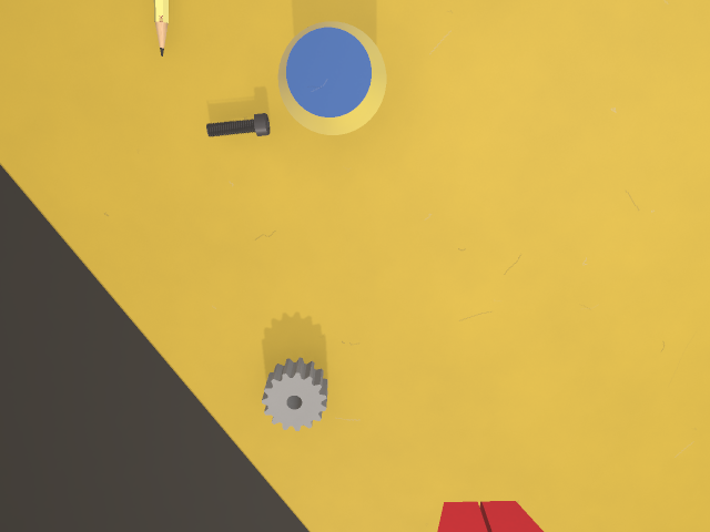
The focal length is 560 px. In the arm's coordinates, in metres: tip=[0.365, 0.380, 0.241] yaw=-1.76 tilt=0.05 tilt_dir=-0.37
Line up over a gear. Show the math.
Gear: at (298, 385)
Spot straight below the gripper: (392, 247)
Gap right in the image ≈ -0.060 m
Gap up in the image ≈ -0.080 m
Image right, in the arm's axes = (cos(yaw), sin(yaw)) = (cos(-1.76), sin(-1.76)) = (-0.188, -0.982)
Image up, in the arm's axes = (-sin(yaw), cos(yaw)) = (0.982, -0.188)
Move = gap right · image right + gap up · image up = -0.060 · (-0.188, -0.982) + (-0.080) · (0.982, -0.188) = (-0.067, 0.074) m
New position = tip + move = (0.365, 0.380) + (-0.067, 0.074) = (0.298, 0.454) m
Length of the move = √((-0.067)² + 0.074²) = 0.100 m
Lined up already (within 0.02 m)? 0.100 ≥ 0.02, so no
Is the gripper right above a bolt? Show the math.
Bolt: at (241, 126)
Spot straight below the gripper: (392, 247)
Gap right in the image ≈ -0.085 m
Gap up in the image ≈ 0.075 m
Image right, in the arm's axes = (cos(yaw), sin(yaw)) = (cos(-1.76), sin(-1.76)) = (-0.188, -0.982)
Image up, in the arm's axes = (-sin(yaw), cos(yaw)) = (0.982, -0.188)
Move = gap right · image right + gap up · image up = -0.085 · (-0.188, -0.982) + 0.075 · (0.982, -0.188) = (0.090, 0.069) m
New position = tip + move = (0.365, 0.380) + (0.090, 0.069) = (0.455, 0.449) m
Length of the move = √(0.090² + 0.069²) = 0.113 m
Lined up (within 0.02 m)? 0.113 ≥ 0.02, so no
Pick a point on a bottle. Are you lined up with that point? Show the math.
Bottle: at (332, 78)
Spot straight below the gripper: (392, 247)
Gap right in the image ≈ -0.029 m
Gap up in the image ≈ 0.093 m
Image right, in the arm's axes = (cos(yaw), sin(yaw)) = (cos(-1.76), sin(-1.76)) = (-0.188, -0.982)
Image up, in the arm's axes = (-sin(yaw), cos(yaw)) = (0.982, -0.188)
Move = gap right · image right + gap up · image up = -0.029 · (-0.188, -0.982) + 0.093 · (0.982, -0.188) = (0.097, 0.011) m
New position = tip + move = (0.365, 0.380) + (0.097, 0.011) = (0.462, 0.391) m
Length of the move = √(0.097² + 0.011²) = 0.098 m
Lined up (within 0.02 m)? 0.098 ≥ 0.02, so no
